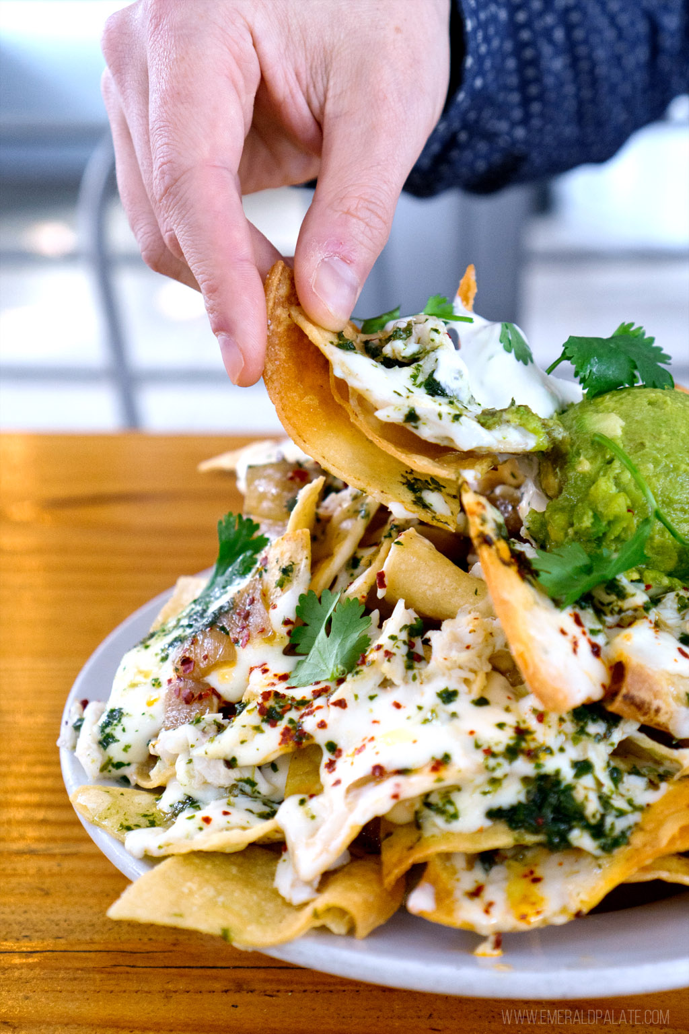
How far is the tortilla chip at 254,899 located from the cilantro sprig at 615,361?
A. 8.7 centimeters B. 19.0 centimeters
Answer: B
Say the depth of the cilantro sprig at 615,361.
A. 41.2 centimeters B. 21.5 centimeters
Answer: A
